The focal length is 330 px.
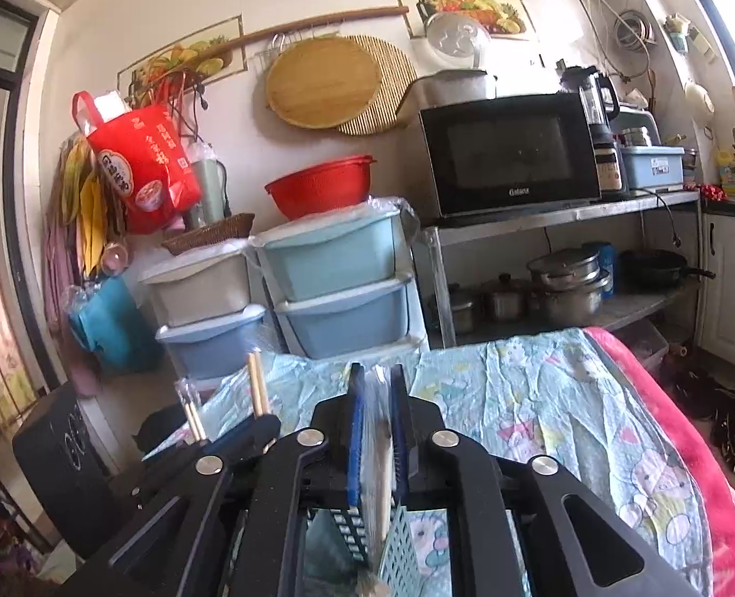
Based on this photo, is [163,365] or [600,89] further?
[163,365]

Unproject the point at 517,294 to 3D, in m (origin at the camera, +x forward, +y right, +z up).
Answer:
(0.950, 0.471, 0.012)

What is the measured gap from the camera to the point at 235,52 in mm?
849

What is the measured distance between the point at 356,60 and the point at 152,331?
121.9cm

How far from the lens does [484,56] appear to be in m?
0.863

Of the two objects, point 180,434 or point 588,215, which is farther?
point 588,215

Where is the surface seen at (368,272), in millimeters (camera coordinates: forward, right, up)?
(730, 2, 59)

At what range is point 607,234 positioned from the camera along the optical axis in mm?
1088

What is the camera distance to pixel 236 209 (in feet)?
3.273

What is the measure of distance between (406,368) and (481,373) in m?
0.141

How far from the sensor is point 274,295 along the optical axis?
0.782m

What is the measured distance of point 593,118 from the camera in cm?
69.3

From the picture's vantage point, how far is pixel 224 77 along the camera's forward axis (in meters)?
0.870

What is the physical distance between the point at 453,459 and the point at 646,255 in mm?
1422

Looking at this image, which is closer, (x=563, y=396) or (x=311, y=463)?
(x=311, y=463)

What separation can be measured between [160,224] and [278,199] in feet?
1.440

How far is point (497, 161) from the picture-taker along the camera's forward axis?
0.623 metres
